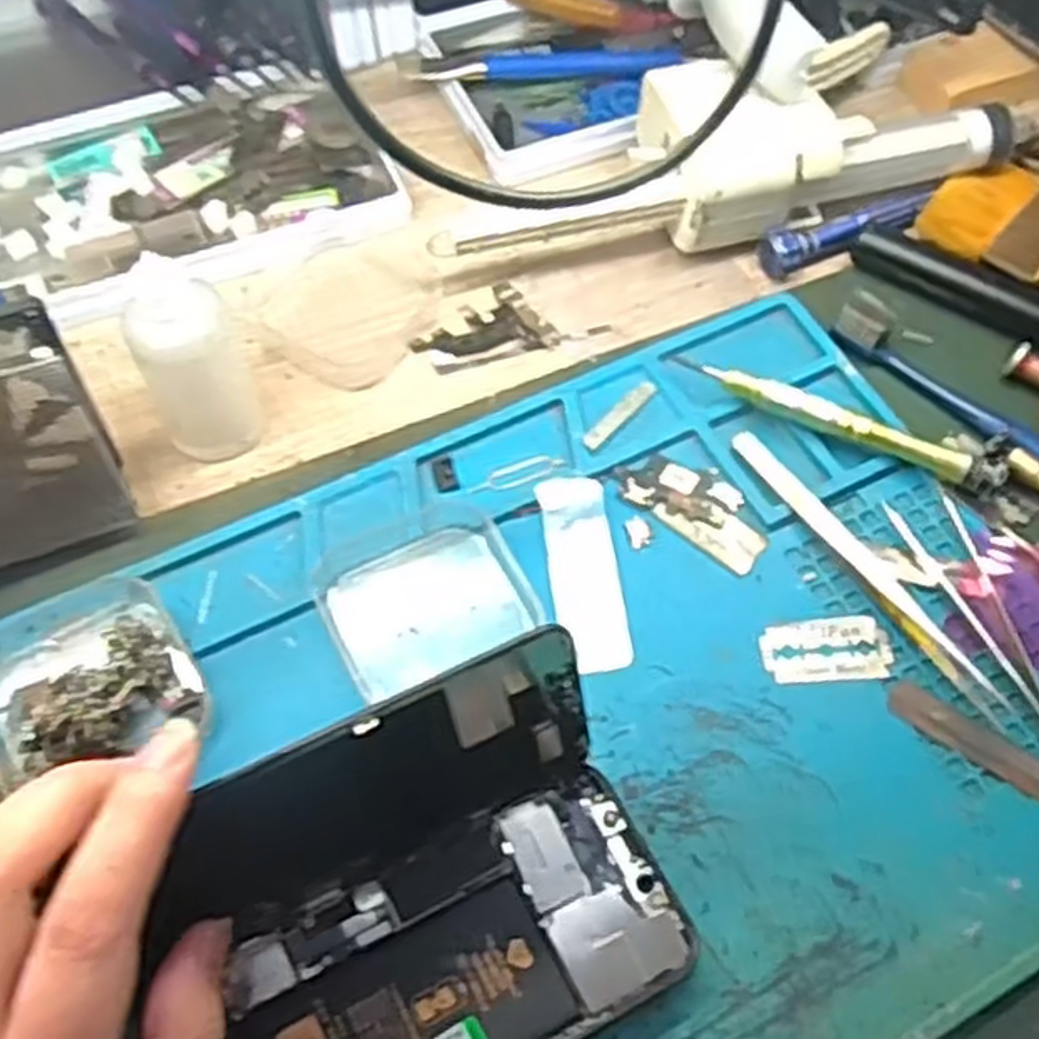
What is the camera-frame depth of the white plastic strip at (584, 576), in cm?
37.1
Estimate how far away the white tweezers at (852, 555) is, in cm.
37.5
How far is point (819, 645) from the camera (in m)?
0.36
